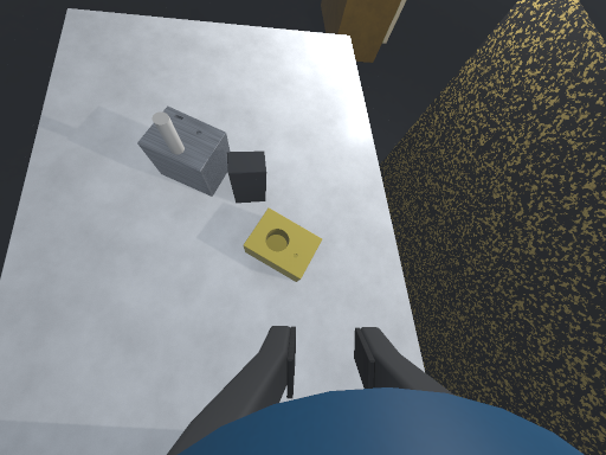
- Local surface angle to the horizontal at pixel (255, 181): 90 deg
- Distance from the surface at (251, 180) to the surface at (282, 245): 9.6 centimetres
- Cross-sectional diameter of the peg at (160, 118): 1.6 centimetres
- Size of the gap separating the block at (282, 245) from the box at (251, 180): 2.7 centimetres
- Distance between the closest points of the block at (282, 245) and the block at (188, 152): 8.5 centimetres
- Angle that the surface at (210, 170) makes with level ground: 89 deg
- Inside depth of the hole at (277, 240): 2.7 centimetres
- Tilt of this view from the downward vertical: 20 deg
